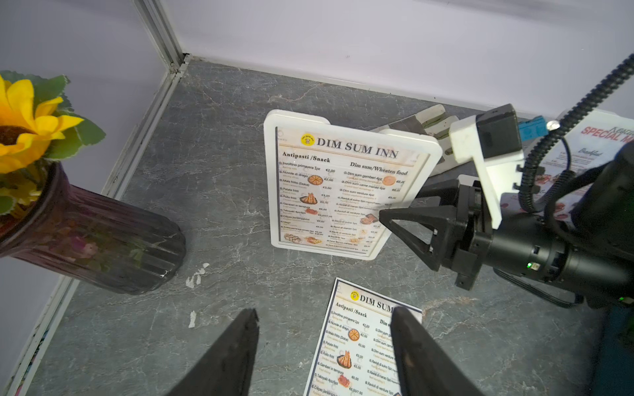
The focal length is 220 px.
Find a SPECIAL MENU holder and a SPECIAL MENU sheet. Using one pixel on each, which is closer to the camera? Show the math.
SPECIAL MENU holder: pixel (340, 174), depth: about 23.9 cm
SPECIAL MENU sheet: pixel (353, 367), depth: about 30.8 cm
Comparison: 23.9 < 30.8
Closer: SPECIAL MENU holder
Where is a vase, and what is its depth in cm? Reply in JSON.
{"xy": [109, 244], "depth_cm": 24.3}
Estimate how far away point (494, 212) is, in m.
0.199
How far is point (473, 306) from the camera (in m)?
0.357
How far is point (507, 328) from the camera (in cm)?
35.0
